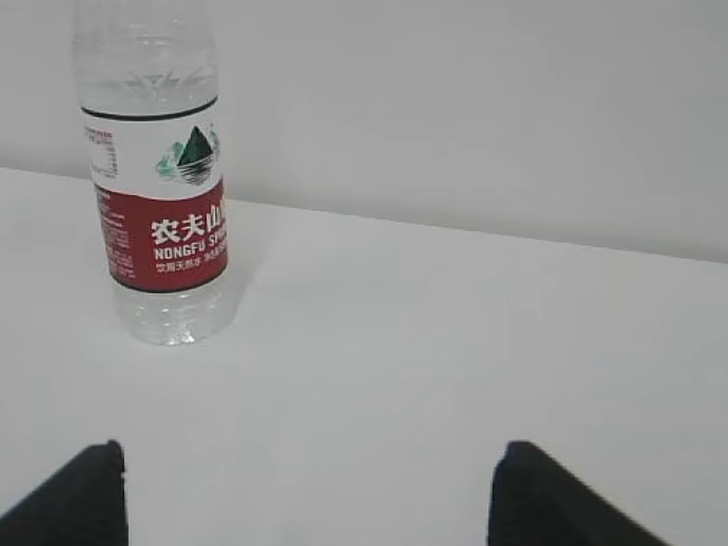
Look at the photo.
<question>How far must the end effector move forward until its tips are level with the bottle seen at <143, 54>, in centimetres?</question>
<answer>~22.4 centimetres</answer>
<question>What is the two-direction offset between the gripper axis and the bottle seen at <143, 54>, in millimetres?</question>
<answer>Left 64 millimetres / up 51 millimetres</answer>
